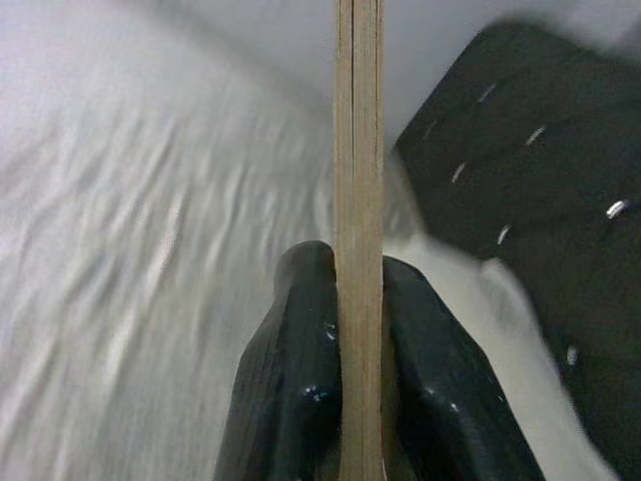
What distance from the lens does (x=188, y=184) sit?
72.3cm

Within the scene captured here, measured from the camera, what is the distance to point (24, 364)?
1.289ft

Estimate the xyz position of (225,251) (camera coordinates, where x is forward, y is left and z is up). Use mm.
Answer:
(653, 156, -20)

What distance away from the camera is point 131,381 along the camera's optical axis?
0.43 meters

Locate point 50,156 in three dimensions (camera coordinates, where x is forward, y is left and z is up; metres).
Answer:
(0.606, 0.406, 0.121)

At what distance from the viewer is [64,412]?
1.248 ft

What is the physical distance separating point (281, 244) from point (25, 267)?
384mm

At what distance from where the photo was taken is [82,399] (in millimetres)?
396

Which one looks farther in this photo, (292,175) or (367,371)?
(292,175)

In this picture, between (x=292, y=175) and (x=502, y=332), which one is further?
(x=292, y=175)

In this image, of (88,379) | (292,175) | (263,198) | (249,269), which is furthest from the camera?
(292,175)

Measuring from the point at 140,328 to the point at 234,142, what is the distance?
0.54 meters

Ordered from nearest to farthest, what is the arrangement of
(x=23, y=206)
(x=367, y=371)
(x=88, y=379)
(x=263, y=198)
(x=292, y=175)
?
(x=367, y=371) < (x=88, y=379) < (x=23, y=206) < (x=263, y=198) < (x=292, y=175)

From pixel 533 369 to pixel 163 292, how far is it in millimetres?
489

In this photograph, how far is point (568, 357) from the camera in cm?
63.9

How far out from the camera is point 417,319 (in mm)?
66

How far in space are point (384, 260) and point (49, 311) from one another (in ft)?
1.57

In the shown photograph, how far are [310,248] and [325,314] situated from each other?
0.03 meters

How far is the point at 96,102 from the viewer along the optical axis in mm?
762

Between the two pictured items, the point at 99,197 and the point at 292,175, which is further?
the point at 292,175

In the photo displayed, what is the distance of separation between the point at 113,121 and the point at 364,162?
2.635 feet

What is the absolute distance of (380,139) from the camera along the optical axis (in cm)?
7.6

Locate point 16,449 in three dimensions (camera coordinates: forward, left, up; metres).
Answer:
(0.345, 0.258, -0.178)
